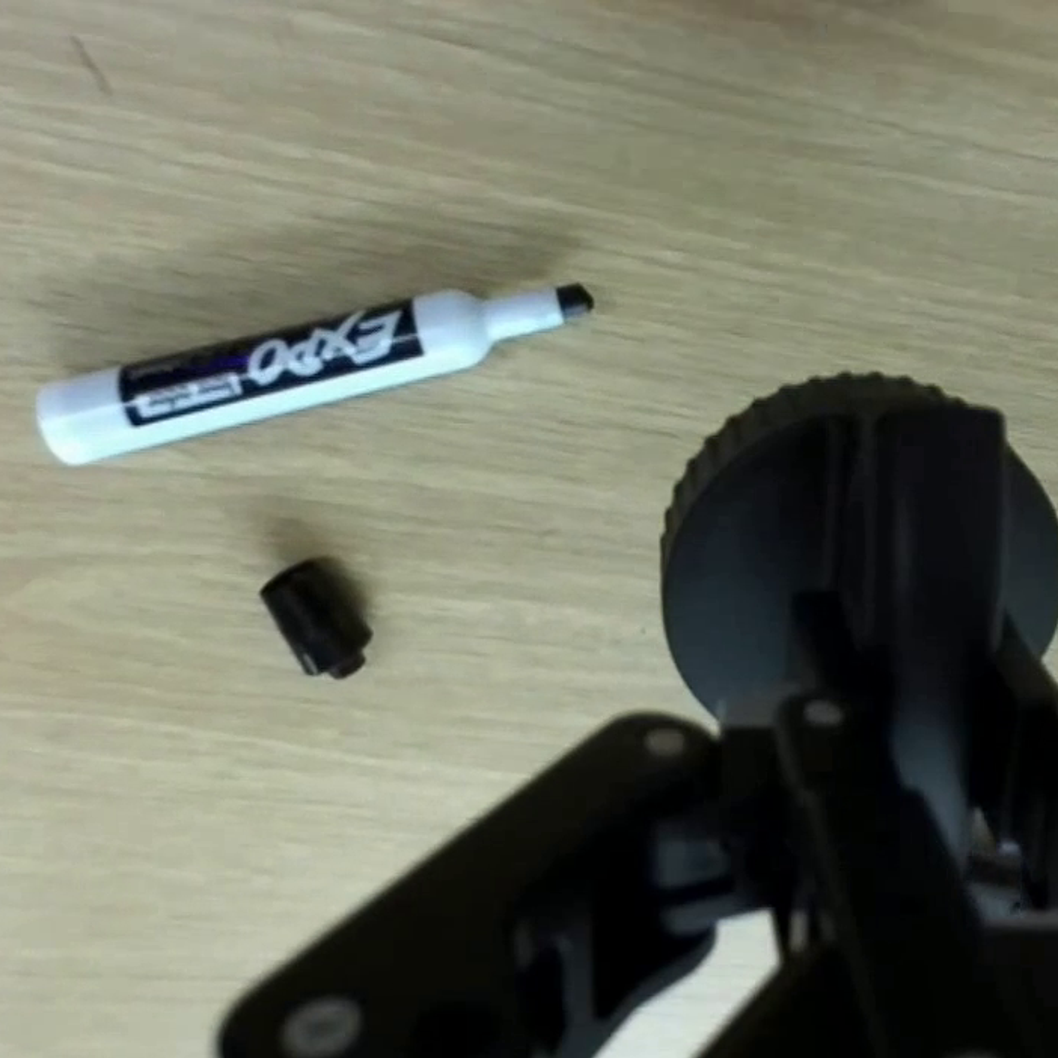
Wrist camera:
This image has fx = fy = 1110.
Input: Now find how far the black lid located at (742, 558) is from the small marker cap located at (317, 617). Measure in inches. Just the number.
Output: 5.5
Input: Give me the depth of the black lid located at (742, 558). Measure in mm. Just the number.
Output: 168
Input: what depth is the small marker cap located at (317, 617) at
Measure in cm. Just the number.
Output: 26.7
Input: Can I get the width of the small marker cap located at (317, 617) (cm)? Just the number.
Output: 2.3
